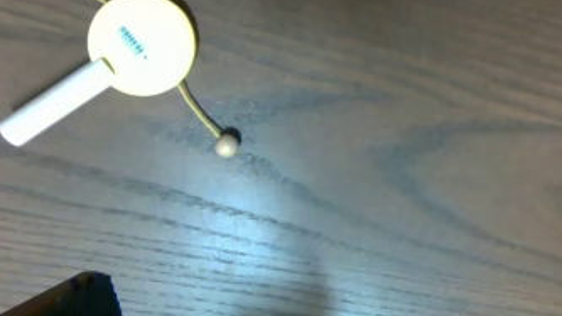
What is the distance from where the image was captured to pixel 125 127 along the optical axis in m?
0.294

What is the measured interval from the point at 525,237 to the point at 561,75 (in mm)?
94

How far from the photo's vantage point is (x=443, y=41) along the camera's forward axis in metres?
0.276

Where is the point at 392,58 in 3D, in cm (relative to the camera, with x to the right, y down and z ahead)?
(5.8, -5.2, 27.9)

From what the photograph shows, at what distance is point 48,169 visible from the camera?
30.0 centimetres

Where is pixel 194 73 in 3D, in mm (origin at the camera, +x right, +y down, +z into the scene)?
(-43, -43, 286)

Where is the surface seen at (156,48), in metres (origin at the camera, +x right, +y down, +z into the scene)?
(-0.060, -0.054, 0.276)

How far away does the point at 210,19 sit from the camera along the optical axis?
279mm

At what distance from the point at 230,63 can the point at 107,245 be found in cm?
11.6

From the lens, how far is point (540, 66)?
0.908 ft

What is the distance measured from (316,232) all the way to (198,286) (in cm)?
7.0

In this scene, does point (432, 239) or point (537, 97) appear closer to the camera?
point (537, 97)

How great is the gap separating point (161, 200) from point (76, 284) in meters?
0.207

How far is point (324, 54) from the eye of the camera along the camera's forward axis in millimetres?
281

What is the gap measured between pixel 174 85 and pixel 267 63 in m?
0.047

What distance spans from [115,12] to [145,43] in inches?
0.79

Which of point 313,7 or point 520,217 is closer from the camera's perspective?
point 313,7

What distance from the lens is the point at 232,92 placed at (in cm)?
28.7

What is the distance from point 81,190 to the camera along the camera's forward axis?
0.302m

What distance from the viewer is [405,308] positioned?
1.019ft
